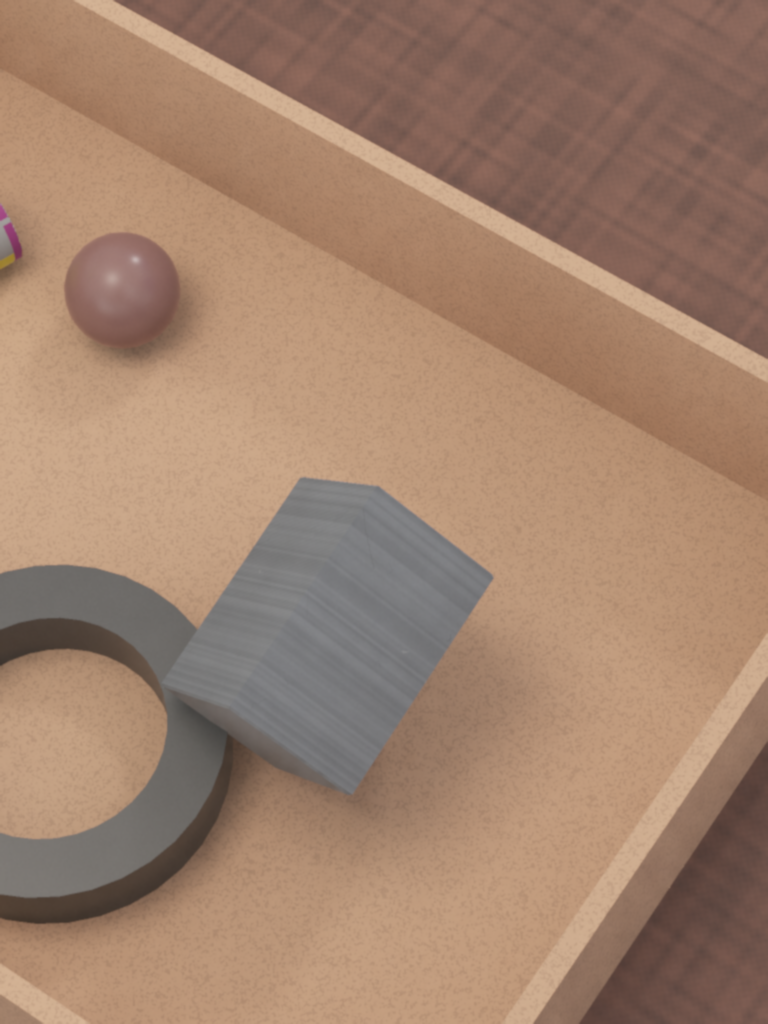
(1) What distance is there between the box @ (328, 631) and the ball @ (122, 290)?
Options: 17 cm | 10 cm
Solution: 17 cm
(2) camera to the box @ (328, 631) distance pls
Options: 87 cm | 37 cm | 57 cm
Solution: 87 cm
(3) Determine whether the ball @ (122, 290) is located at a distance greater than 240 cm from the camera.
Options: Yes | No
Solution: No
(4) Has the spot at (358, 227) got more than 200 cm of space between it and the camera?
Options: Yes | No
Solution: No
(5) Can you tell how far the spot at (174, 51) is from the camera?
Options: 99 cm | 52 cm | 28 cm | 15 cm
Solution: 99 cm
